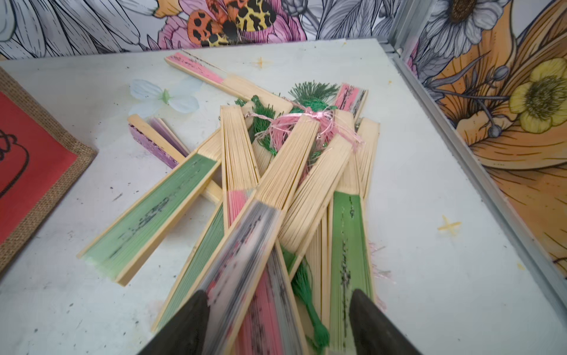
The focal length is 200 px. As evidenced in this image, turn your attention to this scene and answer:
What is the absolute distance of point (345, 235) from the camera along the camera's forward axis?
6.14 inches

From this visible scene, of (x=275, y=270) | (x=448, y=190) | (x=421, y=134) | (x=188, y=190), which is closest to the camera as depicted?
(x=275, y=270)

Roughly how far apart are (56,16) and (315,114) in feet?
1.42

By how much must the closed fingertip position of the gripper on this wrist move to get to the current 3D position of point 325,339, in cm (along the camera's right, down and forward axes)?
(2.6, 3.1, 1.8)

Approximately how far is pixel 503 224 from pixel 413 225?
8.5 cm

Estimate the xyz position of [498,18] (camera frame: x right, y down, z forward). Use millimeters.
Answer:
(269, -190, 244)

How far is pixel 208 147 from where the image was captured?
18.9 cm

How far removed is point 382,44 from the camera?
0.37 meters

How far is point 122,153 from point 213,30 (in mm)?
263

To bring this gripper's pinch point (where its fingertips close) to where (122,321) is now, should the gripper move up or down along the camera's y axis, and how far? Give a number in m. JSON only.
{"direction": "down", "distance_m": 0.043}

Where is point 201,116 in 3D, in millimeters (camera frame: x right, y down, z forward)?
(-99, -82, 255)

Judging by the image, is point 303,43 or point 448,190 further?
point 303,43

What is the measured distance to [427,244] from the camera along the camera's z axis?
0.17m

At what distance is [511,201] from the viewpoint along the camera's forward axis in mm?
245

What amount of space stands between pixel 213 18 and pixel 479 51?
0.40 meters

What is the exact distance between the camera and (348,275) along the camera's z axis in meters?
0.14

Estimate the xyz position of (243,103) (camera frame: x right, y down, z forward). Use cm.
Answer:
(-4.7, -10.2, 26.7)

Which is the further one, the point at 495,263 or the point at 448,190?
the point at 448,190

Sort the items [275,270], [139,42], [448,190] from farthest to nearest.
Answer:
[139,42] > [448,190] > [275,270]

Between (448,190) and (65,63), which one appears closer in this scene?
(448,190)

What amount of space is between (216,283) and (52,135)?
0.685 feet

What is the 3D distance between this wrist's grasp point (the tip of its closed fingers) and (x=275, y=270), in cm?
2.0

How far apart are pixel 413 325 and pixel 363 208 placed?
86mm

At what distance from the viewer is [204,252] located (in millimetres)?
132

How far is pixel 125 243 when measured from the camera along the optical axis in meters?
0.12

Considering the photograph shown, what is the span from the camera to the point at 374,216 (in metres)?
0.19

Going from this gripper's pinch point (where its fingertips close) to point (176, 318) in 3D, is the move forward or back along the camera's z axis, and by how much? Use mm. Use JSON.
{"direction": "back", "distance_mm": 21}
